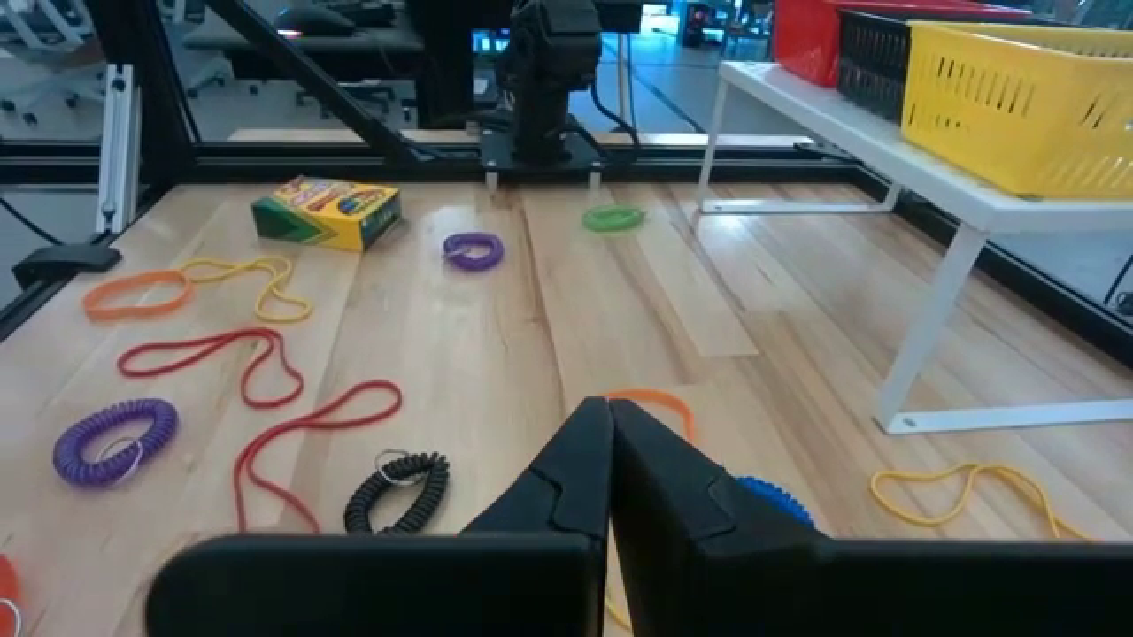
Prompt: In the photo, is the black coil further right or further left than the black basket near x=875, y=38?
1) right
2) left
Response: 2

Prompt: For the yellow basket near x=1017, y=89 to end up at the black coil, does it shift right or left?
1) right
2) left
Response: 2

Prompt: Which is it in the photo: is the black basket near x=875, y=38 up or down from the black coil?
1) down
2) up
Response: 2

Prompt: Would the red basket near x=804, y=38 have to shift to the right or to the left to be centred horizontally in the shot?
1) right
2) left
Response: 2

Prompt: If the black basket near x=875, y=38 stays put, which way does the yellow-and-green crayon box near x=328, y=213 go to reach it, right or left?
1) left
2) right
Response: 2

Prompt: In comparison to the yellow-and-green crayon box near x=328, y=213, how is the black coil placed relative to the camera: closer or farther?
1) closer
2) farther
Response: 1

